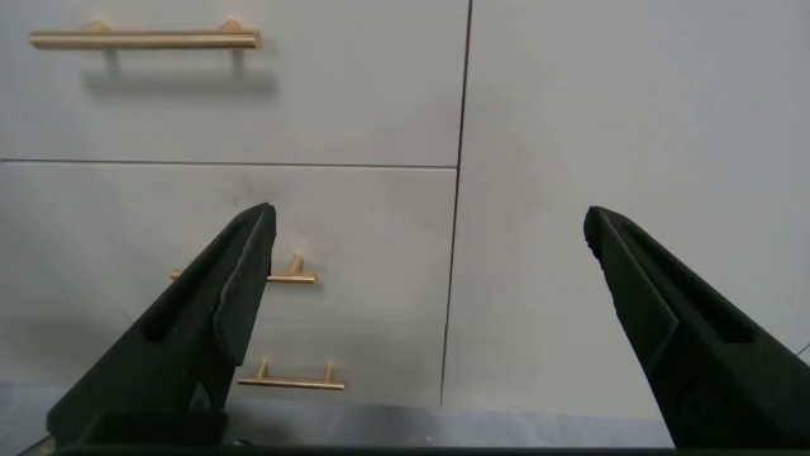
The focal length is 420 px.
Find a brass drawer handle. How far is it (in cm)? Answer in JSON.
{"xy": [96, 37], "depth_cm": 23.7}
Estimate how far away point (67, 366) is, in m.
0.656
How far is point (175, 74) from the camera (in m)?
0.282
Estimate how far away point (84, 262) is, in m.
0.442
